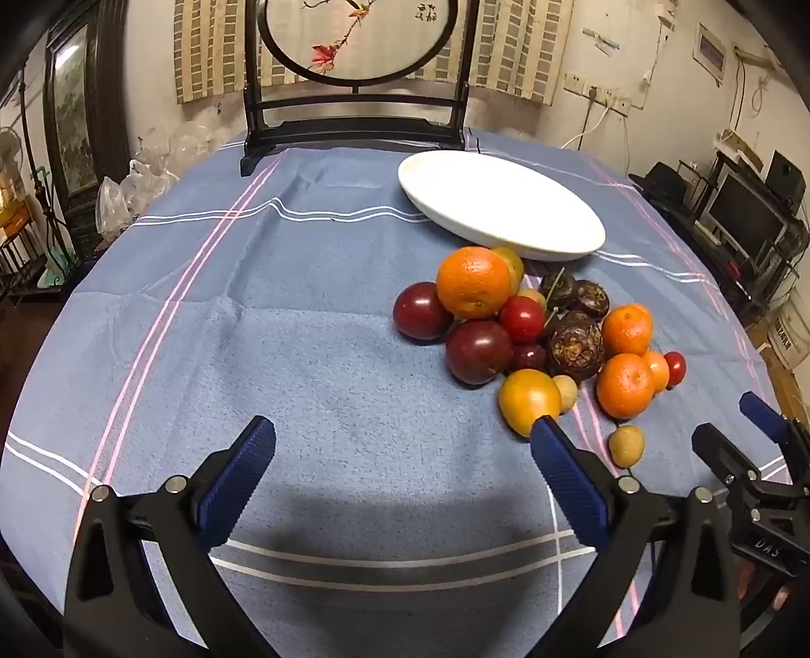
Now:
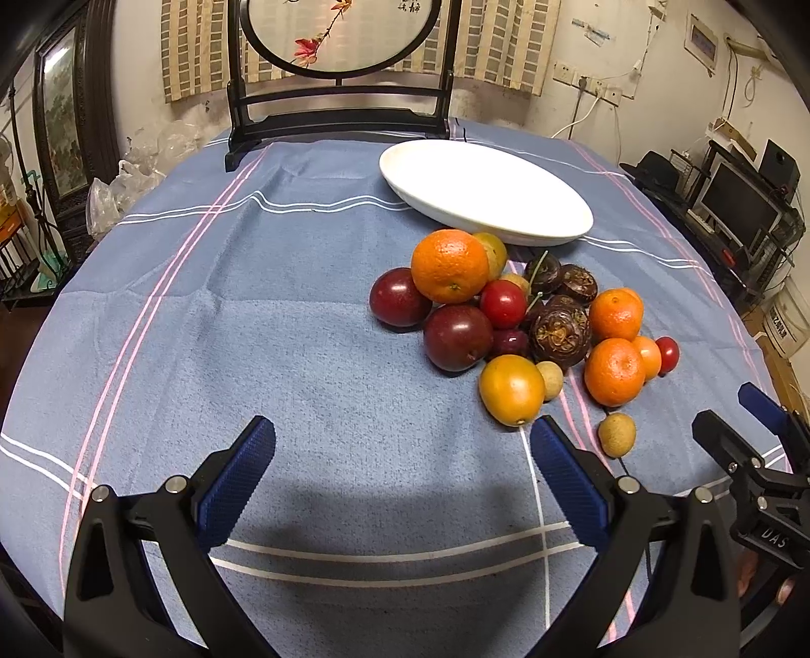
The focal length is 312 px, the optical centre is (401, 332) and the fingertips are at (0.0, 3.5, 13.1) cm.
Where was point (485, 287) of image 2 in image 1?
[506, 303]
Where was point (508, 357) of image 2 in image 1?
[527, 371]
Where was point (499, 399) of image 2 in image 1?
[519, 411]
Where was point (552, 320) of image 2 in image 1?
[568, 335]
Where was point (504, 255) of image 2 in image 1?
[522, 270]
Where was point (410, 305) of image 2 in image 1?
[433, 319]
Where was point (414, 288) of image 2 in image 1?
[438, 303]
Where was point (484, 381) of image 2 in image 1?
[504, 394]
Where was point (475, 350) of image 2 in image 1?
[496, 364]
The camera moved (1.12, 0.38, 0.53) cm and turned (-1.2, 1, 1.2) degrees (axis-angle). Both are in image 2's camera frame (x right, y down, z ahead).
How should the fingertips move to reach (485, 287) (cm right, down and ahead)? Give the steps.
Same point in image 1: (506, 303)
Lens distortion: too large to triangulate
Estimated depth: about 18.6 cm
Right of the camera: about 5.2 cm
Down from the camera: about -2.8 cm
Offset = (right, down, depth) - fingertips = (5.2, -2.8, 18.6) - (0.0, 3.5, 13.1) = (5.2, -6.3, 5.5) cm
Between the fingers? no
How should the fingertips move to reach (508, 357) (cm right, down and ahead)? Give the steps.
Same point in image 1: (527, 371)
Lens distortion: too large to triangulate
Estimated depth: about 16.2 cm
Right of the camera: about 5.8 cm
Down from the camera: about 1.3 cm
Offset = (right, down, depth) - fingertips = (5.8, 1.3, 16.2) - (0.0, 3.5, 13.1) = (5.8, -2.2, 3.1) cm
Between the fingers? no
